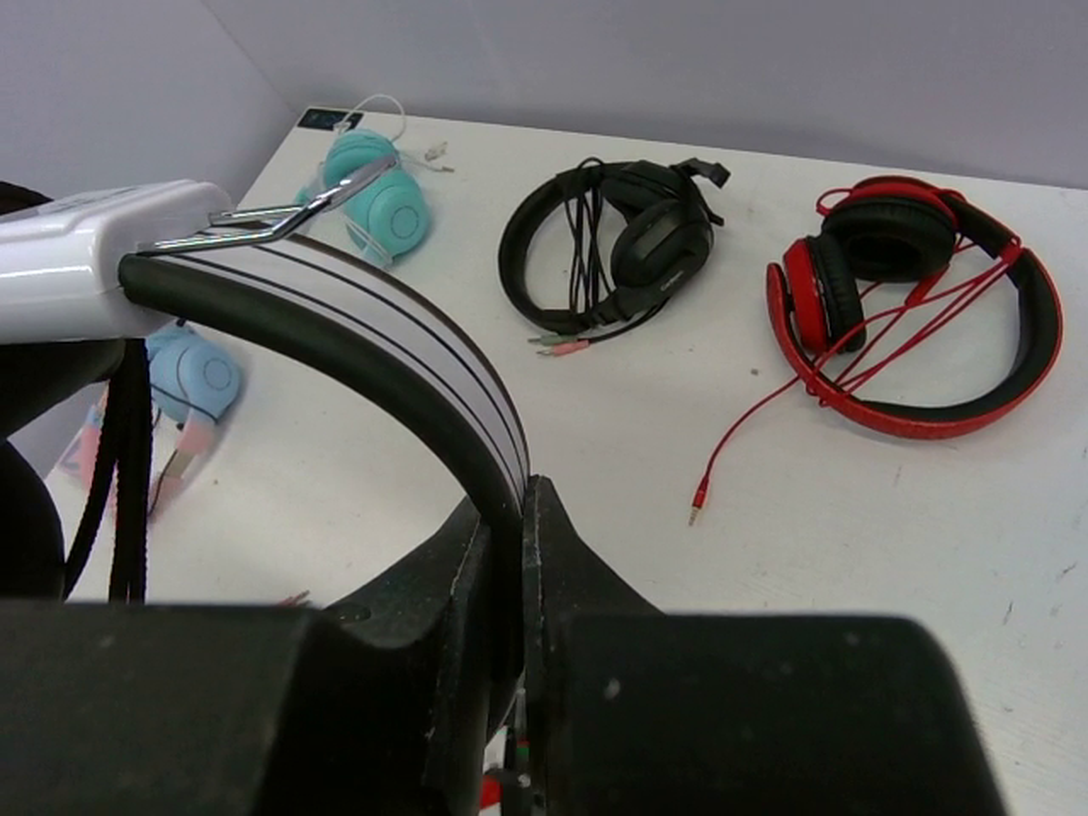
How wide must the gripper open to fit around the headphones near (896,228)?
16.8 centimeters
